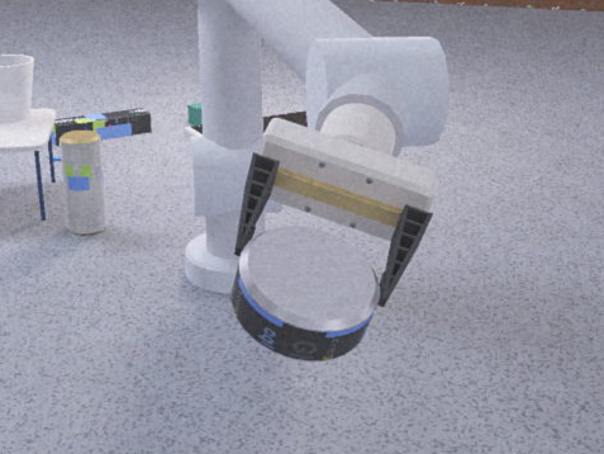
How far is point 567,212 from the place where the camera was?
1178mm

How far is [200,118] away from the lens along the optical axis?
1.544 m

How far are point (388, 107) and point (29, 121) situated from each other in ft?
2.365

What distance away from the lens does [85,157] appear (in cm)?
101.1

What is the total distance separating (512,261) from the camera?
3.339 ft

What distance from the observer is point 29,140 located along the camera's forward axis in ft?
3.481

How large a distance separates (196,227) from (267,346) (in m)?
0.656

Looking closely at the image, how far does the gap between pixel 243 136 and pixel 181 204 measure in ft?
1.036

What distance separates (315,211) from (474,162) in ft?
2.841

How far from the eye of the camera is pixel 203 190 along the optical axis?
2.846 ft

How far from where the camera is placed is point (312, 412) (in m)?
0.716

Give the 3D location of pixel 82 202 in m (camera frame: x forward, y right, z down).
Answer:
(1.033, -0.289, -0.032)

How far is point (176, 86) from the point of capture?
1.852 m

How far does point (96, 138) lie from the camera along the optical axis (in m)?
1.019

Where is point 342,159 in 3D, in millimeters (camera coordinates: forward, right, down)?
(541, 28, -46)

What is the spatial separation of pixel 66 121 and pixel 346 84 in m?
0.933

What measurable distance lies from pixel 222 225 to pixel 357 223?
364 mm

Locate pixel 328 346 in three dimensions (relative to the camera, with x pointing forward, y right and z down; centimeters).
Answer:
(44.7, 1.5, 6.7)
